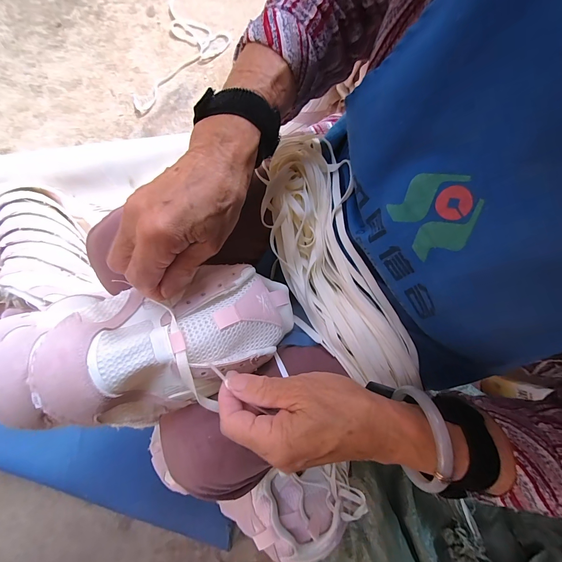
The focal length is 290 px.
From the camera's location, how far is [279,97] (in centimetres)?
21.7

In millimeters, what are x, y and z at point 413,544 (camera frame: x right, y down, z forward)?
(234, 465, 509)

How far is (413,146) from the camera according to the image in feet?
0.716

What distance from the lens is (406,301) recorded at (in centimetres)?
26.6

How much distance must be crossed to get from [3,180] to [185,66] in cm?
56.1

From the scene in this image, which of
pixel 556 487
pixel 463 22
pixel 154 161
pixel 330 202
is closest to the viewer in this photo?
pixel 463 22

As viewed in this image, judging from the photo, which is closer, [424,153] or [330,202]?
[424,153]

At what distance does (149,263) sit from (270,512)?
31.9 centimetres

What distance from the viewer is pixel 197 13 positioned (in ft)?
2.839

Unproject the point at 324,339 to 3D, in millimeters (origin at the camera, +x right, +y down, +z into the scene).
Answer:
(47, 62, 305)

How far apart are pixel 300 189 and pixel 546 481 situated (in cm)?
29.9

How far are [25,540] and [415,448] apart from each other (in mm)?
926

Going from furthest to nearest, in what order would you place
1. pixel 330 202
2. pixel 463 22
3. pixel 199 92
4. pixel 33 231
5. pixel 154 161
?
pixel 199 92, pixel 154 161, pixel 33 231, pixel 330 202, pixel 463 22

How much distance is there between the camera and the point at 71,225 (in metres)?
0.623

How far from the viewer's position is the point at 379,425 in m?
0.180

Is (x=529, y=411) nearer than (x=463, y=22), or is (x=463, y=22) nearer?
(x=463, y=22)

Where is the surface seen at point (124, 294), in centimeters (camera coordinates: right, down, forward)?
(-13.5, 1.2, 24.9)

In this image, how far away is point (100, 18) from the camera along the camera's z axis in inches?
34.26

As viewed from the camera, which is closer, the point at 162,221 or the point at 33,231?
the point at 162,221

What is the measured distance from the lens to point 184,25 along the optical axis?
0.856 m

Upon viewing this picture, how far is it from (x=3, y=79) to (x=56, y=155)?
0.394 m

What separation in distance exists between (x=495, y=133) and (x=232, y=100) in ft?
0.564

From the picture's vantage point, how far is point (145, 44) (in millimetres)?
845
